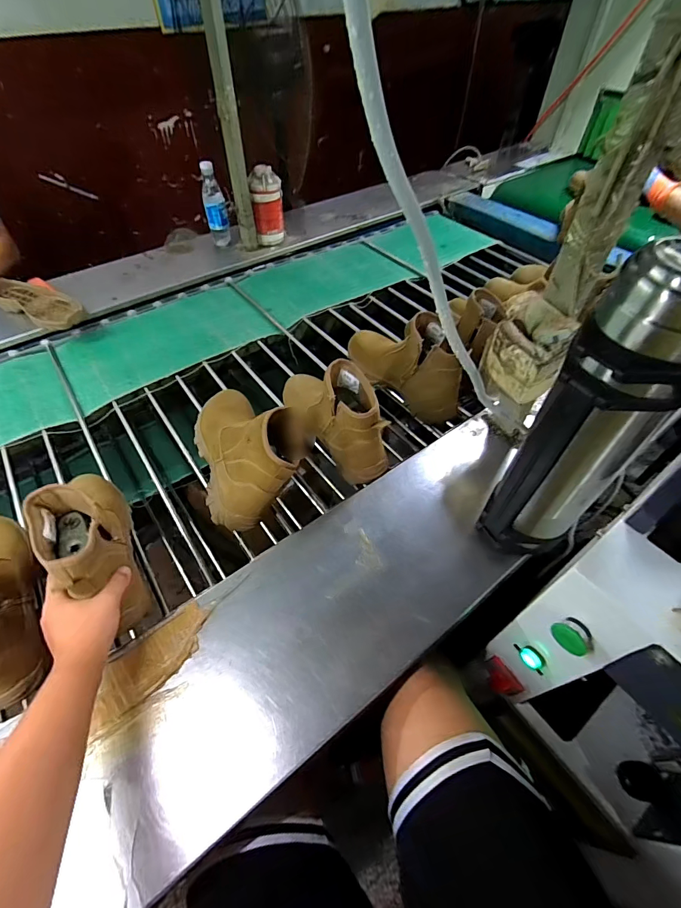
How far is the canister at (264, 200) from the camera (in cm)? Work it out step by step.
Edges: (262, 164), (272, 246)
Physical size ≈ 24.4 cm
Size in pixels = √((272 - 262)² + (246 - 164)²) = 83 px
Focal length ≈ 400 px
Depth = focal length · physical size / size in pixels = 400 · 24.4 / 83 = 117.6 cm
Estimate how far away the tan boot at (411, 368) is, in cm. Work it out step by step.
Edges: (406, 325), (452, 420)
Physical size ≈ 21.0 cm
Size in pixels = √((452 - 406)² + (420 - 325)²) = 106 px
Depth = focal length · physical size / size in pixels = 400 · 21.0 / 106 = 79.2 cm
